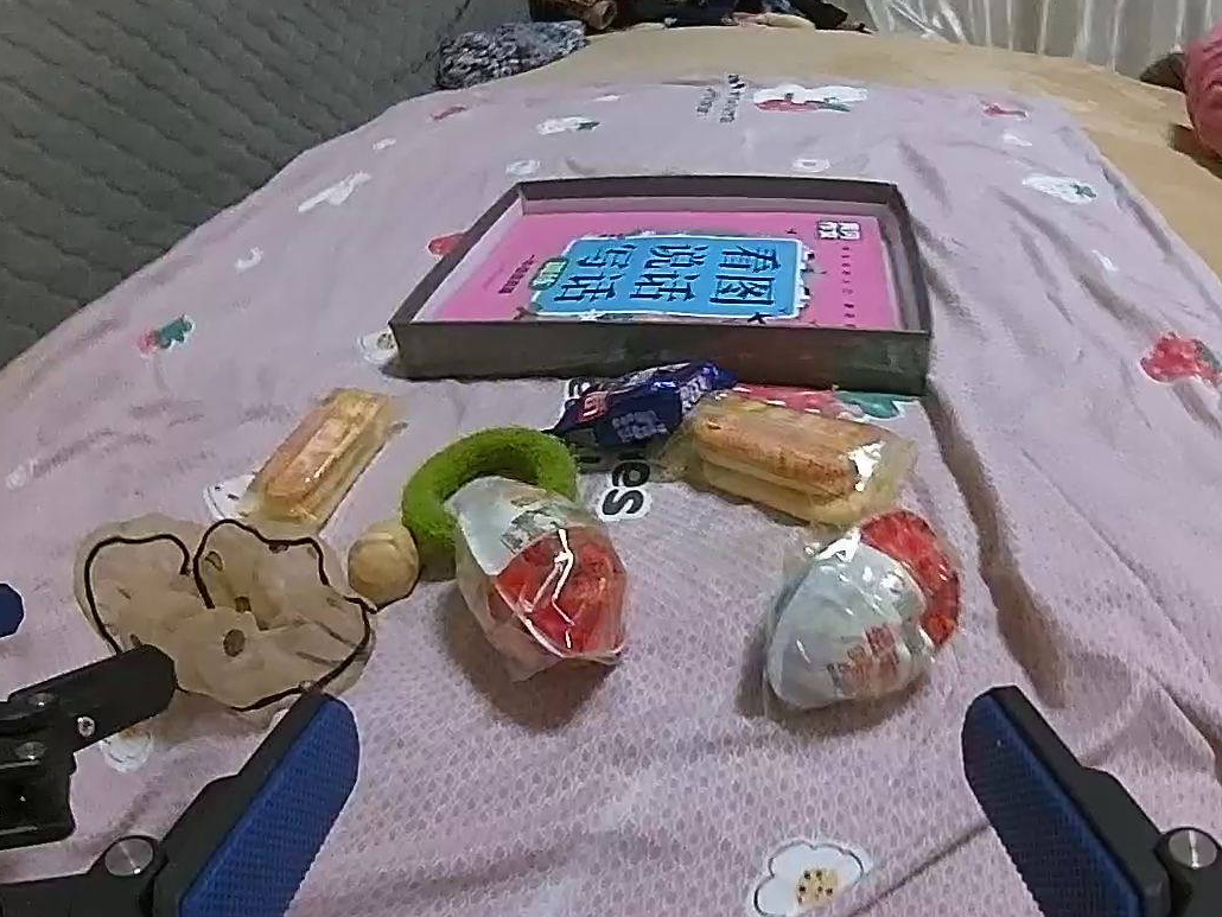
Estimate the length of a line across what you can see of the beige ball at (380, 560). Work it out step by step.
Physical size ≈ 2.9 cm
Edges: (367, 530), (397, 599)
Size in the image = √((397 - 367)² + (599 - 530)²) = 75 px
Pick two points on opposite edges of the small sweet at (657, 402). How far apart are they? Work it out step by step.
Physical size ≈ 8.9 cm
Edges: (553, 432), (734, 381)
Size in the image = √((734 - 553)² + (432 - 381)²) = 188 px
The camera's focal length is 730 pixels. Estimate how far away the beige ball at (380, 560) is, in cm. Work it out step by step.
Depth = focal length · physical size / size in the image = 730 · 2.9 / 75 = 28.2 cm
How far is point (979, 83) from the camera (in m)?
0.973
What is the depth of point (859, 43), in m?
1.285
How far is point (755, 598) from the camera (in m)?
0.250
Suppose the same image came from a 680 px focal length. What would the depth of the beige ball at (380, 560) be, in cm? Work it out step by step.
Depth = focal length · physical size / size in the image = 680 · 2.9 / 75 = 26.3 cm
